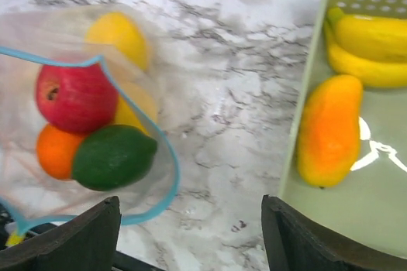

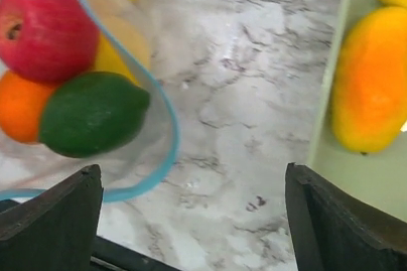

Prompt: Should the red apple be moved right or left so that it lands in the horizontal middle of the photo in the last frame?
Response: Right

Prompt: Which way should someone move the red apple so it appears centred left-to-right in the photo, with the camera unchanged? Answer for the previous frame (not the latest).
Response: Right

